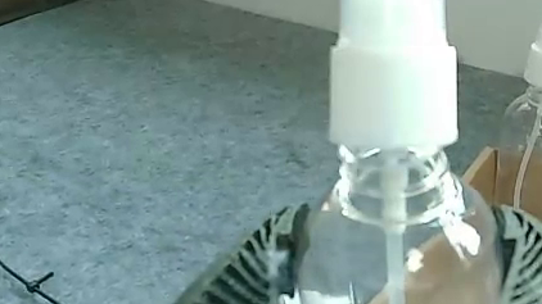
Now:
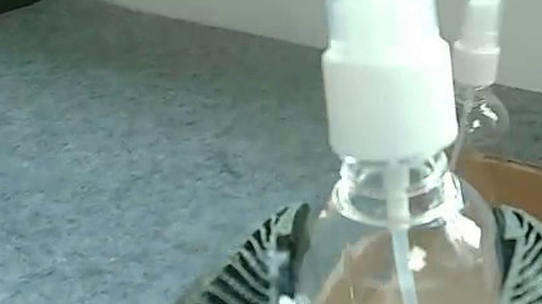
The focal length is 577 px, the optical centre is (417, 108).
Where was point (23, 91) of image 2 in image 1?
[103, 73]
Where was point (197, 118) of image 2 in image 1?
[265, 107]
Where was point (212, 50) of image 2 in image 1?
[280, 42]
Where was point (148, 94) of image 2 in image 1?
[219, 82]
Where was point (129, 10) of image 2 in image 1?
[201, 0]
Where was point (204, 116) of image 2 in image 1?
[273, 105]
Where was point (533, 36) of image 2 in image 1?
out of view
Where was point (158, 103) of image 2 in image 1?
[229, 91]
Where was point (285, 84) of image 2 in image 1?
hidden
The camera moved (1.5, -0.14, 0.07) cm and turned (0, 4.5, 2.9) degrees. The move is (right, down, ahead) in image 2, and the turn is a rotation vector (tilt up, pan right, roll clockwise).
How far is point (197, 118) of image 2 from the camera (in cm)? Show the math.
Same point in image 1: (265, 107)
Lens distortion: small
With the camera's turn undone = (265, 107) rotated by (0, -4.5, -2.9) degrees = (216, 116)
Disparity in x = 216 - 197 = 19 px
Pixels from centre = 216 - 417 = -201 px
Depth = (focal length × move right - pixels from centre × move ahead) / disparity = (577 × 1.5 - (-201) × 0.07) / 19 = (865.5 - (-14.07)) / 19 = 879.57 / 19 = 46.3 cm
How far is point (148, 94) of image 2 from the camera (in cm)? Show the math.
Same point in image 1: (219, 82)
Lens distortion: small
With the camera's turn undone = (219, 82) rotated by (0, -4.5, -2.9) degrees = (166, 93)
Disparity in x = 166 - 148 = 18 px
Pixels from centre = 166 - 417 = -251 px
Depth = (focal length × move right - pixels from centre × move ahead) / disparity = (577 × 1.5 - (-251) × 0.07) / 18 = (865.5 - (-17.57)) / 18 = 883.07 / 18 = 49.1 cm
